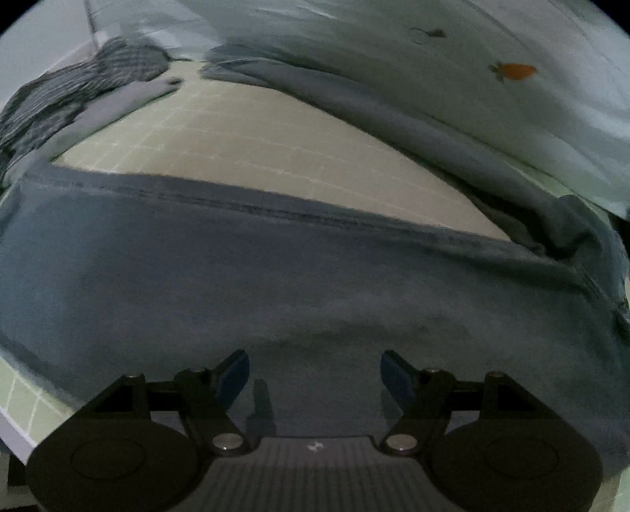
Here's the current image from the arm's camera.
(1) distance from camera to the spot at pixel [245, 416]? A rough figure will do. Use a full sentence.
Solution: The camera sees the spot at pixel [245, 416] at a depth of 16 cm.
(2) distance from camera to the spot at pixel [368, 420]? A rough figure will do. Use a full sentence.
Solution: The camera sees the spot at pixel [368, 420] at a depth of 17 cm.
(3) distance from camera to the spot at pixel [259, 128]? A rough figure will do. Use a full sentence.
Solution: The camera sees the spot at pixel [259, 128] at a depth of 31 cm.
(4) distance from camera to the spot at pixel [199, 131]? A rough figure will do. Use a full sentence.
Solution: The camera sees the spot at pixel [199, 131] at a depth of 30 cm.
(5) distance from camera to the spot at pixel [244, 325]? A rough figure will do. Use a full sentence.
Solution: The camera sees the spot at pixel [244, 325] at a depth of 19 cm.
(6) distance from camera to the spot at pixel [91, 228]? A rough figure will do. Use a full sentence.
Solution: The camera sees the spot at pixel [91, 228] at a depth of 21 cm.
